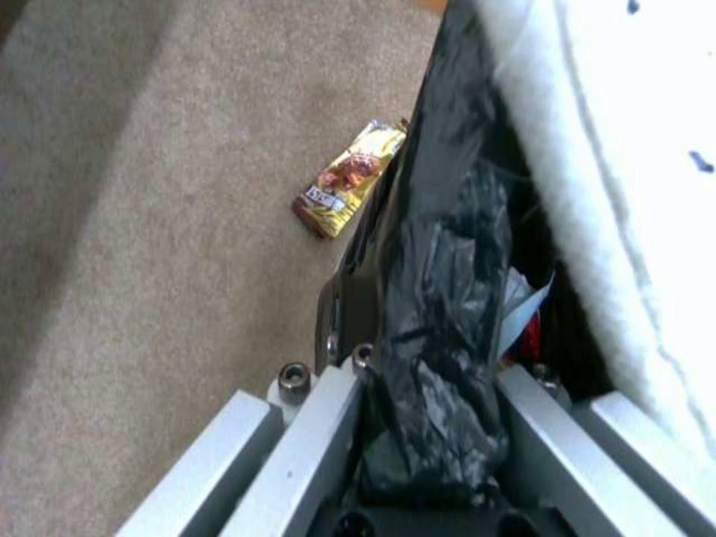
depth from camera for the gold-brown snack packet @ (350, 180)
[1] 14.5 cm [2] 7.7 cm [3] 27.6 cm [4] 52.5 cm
[4]
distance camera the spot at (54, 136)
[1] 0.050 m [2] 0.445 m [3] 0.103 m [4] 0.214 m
[2]
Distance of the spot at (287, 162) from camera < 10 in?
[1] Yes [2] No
[2]
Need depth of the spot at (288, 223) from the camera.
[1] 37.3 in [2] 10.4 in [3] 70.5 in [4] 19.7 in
[4]
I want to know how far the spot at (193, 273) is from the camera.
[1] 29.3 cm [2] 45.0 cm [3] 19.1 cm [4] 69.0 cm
[2]
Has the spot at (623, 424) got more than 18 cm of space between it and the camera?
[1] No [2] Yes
[1]
